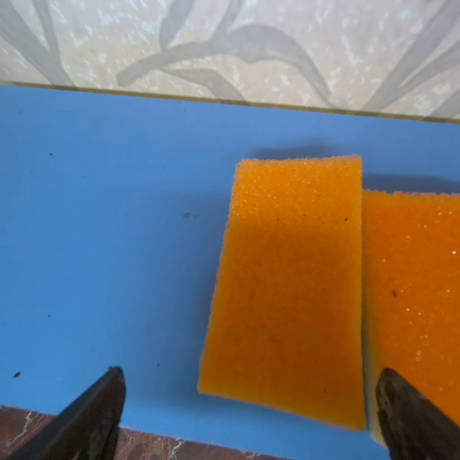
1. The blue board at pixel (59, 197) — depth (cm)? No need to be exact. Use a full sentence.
In this image, the depth of the blue board at pixel (59, 197) is roughly 17 cm.
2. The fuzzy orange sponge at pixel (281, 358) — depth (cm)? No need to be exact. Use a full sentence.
In this image, the depth of the fuzzy orange sponge at pixel (281, 358) is roughly 11 cm.
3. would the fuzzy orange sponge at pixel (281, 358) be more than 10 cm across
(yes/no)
No.
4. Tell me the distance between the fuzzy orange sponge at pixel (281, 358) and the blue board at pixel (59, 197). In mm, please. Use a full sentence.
Taking depth into account, the fuzzy orange sponge at pixel (281, 358) and the blue board at pixel (59, 197) are 170 mm apart.
